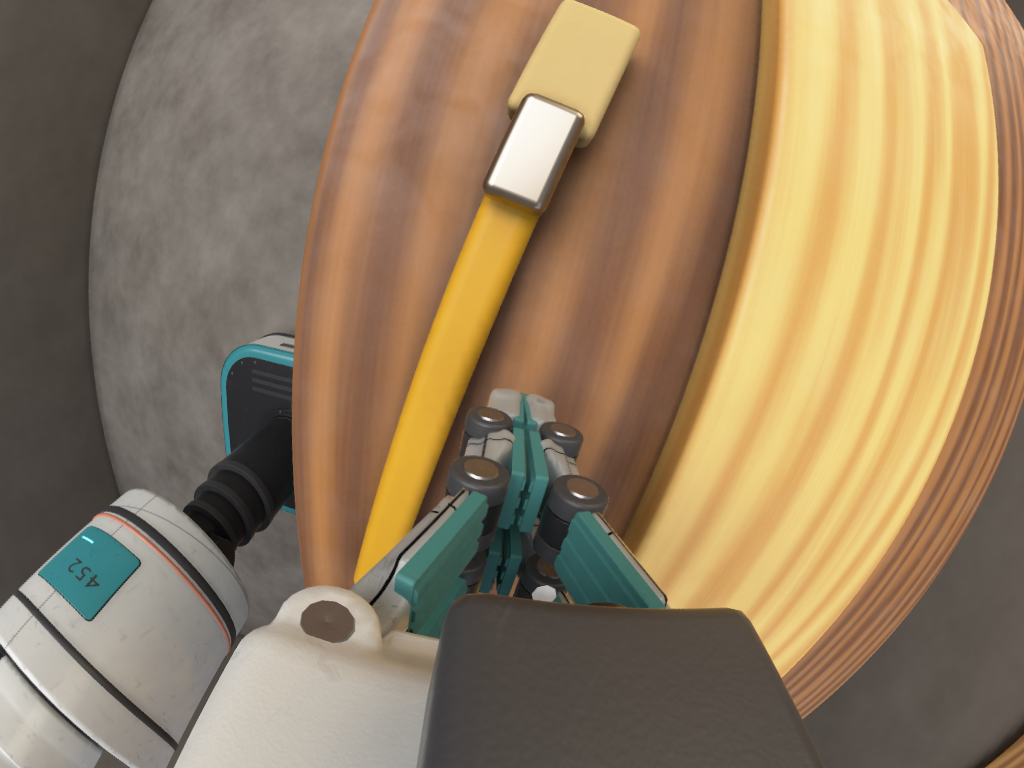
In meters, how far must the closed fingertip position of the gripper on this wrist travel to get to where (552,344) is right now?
0.072

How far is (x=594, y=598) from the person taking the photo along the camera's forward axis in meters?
0.074

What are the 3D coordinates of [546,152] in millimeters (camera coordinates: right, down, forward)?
(14, -91, 137)

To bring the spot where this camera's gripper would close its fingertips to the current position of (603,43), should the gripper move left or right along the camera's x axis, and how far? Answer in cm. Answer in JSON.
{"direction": "right", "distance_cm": 4.1}

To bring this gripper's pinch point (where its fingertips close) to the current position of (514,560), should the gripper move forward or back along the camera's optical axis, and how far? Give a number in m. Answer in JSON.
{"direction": "back", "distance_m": 0.040}

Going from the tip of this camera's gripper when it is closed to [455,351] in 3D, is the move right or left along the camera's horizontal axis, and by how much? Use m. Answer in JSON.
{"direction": "left", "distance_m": 0.024}

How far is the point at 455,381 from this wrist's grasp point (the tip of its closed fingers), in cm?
5.2

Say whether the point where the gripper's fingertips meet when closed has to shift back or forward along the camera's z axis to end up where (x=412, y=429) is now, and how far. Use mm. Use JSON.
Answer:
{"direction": "forward", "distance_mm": 41}

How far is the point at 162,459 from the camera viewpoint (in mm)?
1124

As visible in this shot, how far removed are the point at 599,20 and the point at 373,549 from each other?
0.991 ft

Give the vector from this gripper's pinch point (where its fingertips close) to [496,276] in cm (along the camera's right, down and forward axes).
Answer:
(-0.6, -7.7, 1.8)

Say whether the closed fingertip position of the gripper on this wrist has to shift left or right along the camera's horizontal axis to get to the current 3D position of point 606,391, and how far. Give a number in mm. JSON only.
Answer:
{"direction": "right", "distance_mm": 50}

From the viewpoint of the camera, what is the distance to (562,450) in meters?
0.117

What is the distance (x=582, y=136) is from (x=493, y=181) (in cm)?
4.4

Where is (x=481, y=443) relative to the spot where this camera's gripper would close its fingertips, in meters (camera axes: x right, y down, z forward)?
(-0.008, -0.013, -0.032)

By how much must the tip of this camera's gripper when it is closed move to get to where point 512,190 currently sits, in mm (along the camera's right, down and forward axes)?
(1, -106, -5)

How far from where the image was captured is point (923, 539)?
0.264 m

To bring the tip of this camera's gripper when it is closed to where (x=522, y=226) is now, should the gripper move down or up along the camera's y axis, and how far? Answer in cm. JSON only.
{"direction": "up", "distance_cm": 9.7}

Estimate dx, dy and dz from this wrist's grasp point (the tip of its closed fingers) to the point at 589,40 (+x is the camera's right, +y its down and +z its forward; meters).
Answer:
(0.034, -0.180, -0.023)

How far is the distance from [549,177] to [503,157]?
20 mm
